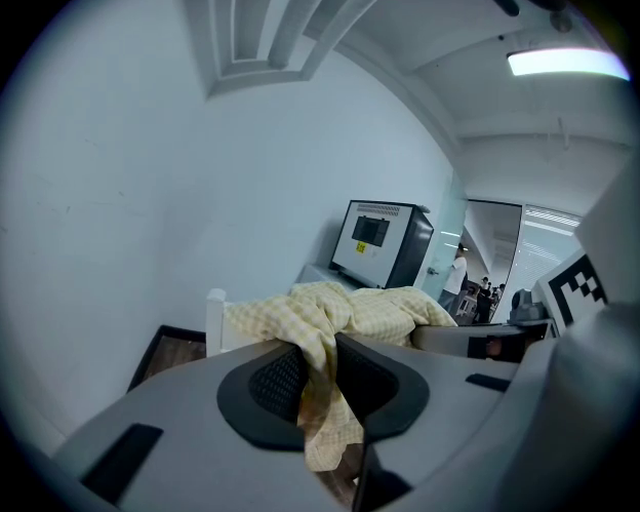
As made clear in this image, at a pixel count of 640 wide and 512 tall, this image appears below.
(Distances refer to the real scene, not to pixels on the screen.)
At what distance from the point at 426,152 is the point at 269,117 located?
163.5cm

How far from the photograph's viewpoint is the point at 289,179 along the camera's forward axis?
891 mm

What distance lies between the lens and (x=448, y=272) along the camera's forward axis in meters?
2.06

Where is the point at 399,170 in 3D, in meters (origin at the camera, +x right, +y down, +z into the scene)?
(0.725, -0.779, 1.221)

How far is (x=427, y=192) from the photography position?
145.8cm

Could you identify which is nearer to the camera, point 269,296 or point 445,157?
point 269,296

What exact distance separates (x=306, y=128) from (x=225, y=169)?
0.57 metres

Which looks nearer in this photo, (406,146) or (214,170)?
(214,170)

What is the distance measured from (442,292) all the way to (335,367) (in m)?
3.13

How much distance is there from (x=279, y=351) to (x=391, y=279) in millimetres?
690

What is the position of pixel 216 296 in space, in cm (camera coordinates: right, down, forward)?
(-15.6, 6.1, 20.5)

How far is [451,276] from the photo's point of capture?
7.504 ft

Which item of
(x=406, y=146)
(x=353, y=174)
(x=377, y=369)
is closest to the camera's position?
(x=377, y=369)

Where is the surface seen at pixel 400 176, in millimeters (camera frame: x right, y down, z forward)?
(740, -728, 1242)

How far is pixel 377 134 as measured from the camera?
1048 mm

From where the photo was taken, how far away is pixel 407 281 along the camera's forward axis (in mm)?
806

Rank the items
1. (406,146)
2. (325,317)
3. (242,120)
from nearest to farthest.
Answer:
(325,317), (242,120), (406,146)

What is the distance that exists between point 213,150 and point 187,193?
28.5cm

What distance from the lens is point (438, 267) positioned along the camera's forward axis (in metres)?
1.84

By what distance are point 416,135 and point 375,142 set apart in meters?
0.68

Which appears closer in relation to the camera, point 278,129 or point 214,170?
point 214,170

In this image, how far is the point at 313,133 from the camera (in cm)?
86.4

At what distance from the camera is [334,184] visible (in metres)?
1.01
